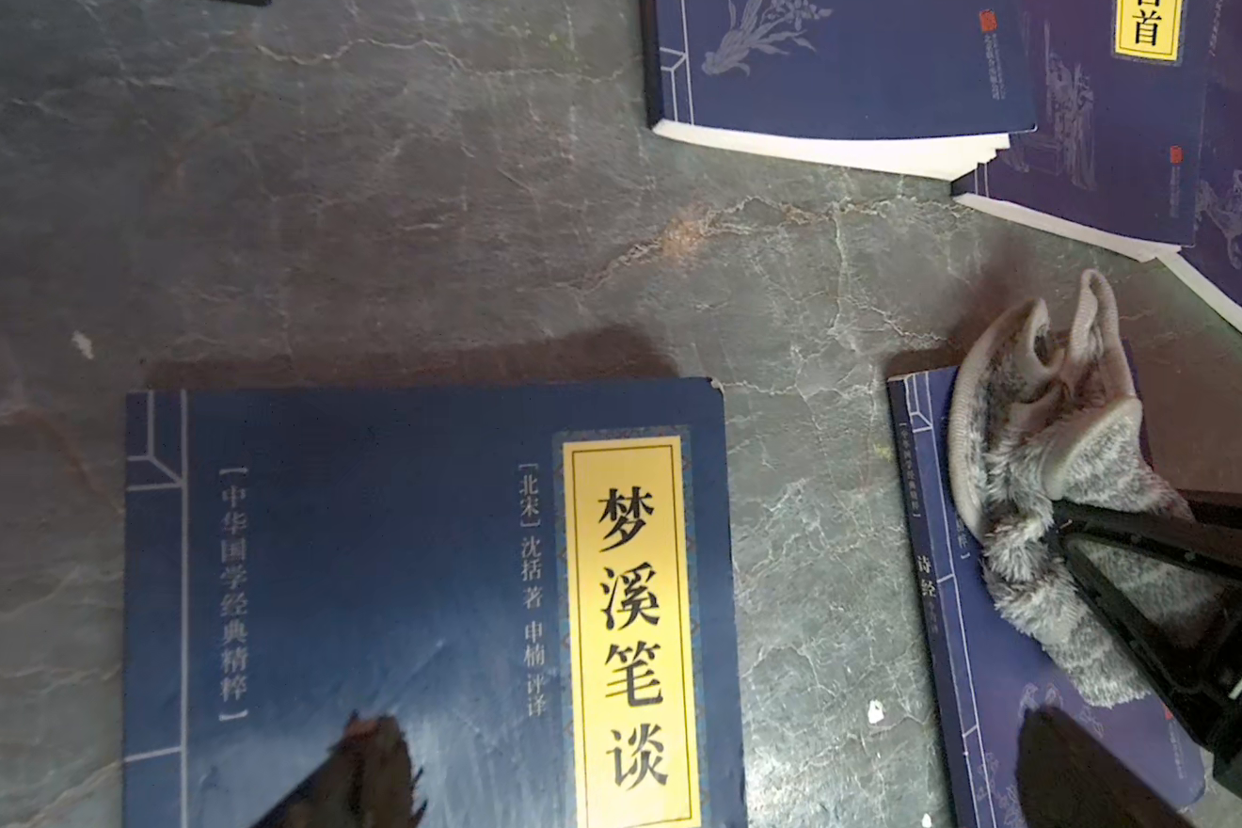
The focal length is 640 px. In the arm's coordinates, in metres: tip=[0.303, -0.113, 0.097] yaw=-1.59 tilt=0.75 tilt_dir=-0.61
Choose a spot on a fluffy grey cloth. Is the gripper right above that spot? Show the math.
Fluffy grey cloth: at (1041, 451)
Where the gripper would land: (585, 635)
Gap right in the image ≈ 0.150 m
Gap up in the image ≈ 0.044 m
Image right, in the arm's axes = (cos(yaw), sin(yaw)) = (cos(-1.59), sin(-1.59)) = (-0.019, -1.000)
Image up, in the arm's axes = (-sin(yaw), cos(yaw)) = (1.000, -0.019)
Move = gap right × image right + gap up × image up = 0.150 × (-0.019, -1.000) + 0.044 × (1.000, -0.019) = (0.041, -0.151) m
Goal = tip + move = (0.303, -0.113) + (0.041, -0.151) = (0.344, -0.264) m
Length of the move = √(0.041² + (-0.151)²) = 0.156 m
Lined up (within 0.02 m)? 0.156 ≥ 0.02, so no
